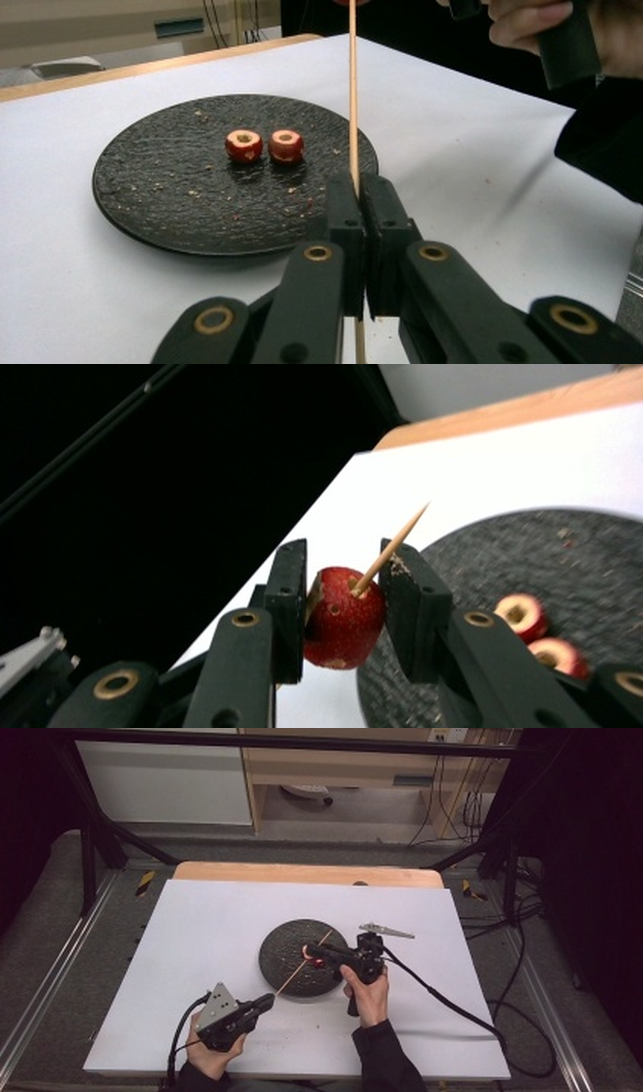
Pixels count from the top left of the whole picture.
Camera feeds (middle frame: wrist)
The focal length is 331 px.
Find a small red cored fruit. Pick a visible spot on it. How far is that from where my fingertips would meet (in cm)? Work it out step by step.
Where the fingertips would meet: at (346, 565), depth: about 11.2 cm
Small red cored fruit: at (344, 626), depth: about 8.7 cm
Ahead = object depth - fingertip depth = 8.7 - 11.2 = -2.5 cm
Right of the fingertips: about -0.2 cm
Down from the fingertips: about 1.5 cm
Distance = sqrt(ahead^2 + right^2 + down^2) = sqrt((-2.5)^2 + (-0.2)^2 + 1.5^2) = 2.9 cm
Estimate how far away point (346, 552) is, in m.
0.415
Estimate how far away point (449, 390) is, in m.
1.289
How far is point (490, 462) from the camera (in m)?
0.353
